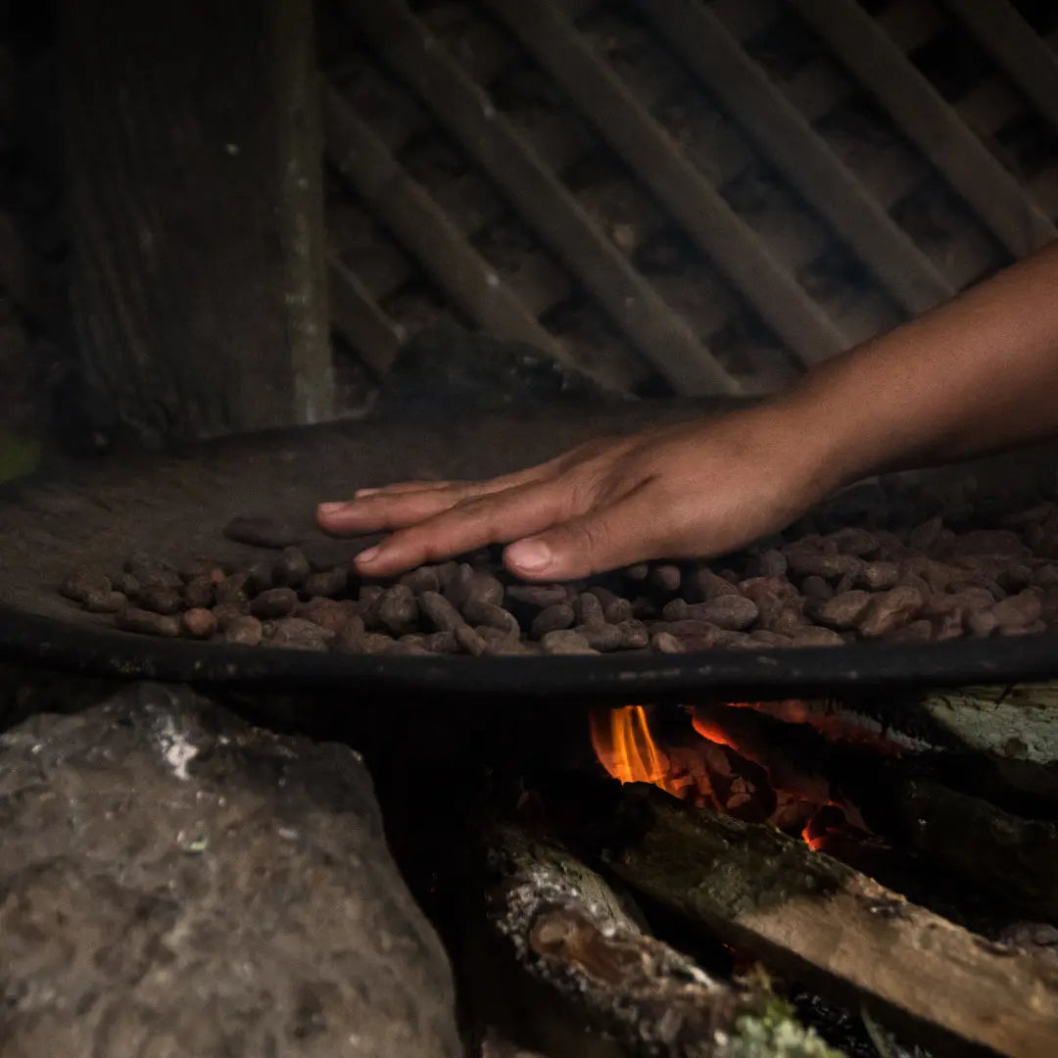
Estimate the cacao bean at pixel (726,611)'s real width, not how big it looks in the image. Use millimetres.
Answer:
11 mm.
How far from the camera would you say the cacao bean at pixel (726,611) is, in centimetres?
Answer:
61.9 cm.
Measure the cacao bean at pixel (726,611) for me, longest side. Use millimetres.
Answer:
24 mm.
